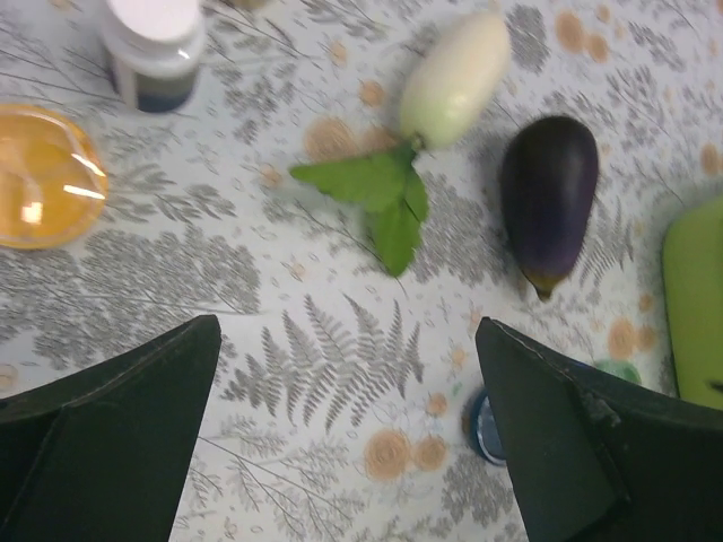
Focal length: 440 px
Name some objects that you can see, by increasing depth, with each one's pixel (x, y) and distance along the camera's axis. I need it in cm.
- white-capped bottle: [155, 49]; 20.1 cm
- orange transparent plate: [53, 183]; 23.8 cm
- white radish: [450, 89]; 30.5 cm
- purple eggplant: [549, 172]; 33.0 cm
- green container: [693, 245]; 44.5 cm

